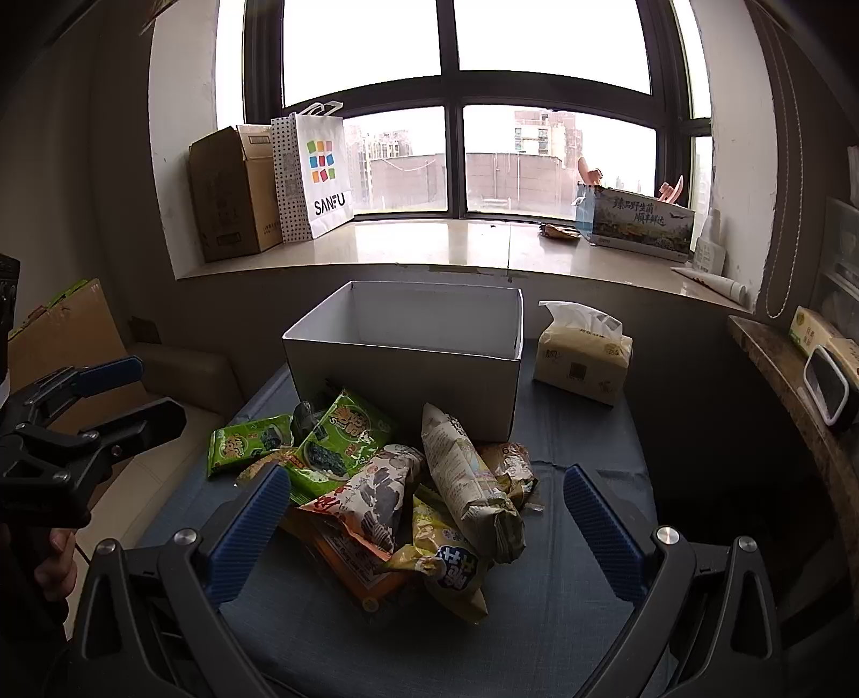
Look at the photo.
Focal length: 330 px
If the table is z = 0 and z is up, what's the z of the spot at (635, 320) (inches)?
2.5 inches
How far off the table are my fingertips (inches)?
7.7 inches
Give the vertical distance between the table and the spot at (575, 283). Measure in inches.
4.5 inches
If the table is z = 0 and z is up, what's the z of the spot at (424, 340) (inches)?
0.7 inches
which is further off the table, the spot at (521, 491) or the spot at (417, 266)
The spot at (417, 266)
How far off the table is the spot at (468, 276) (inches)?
4.3 inches
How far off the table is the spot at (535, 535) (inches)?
0.0 inches
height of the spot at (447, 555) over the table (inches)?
2.7 inches
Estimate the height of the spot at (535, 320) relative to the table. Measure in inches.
1.4 inches
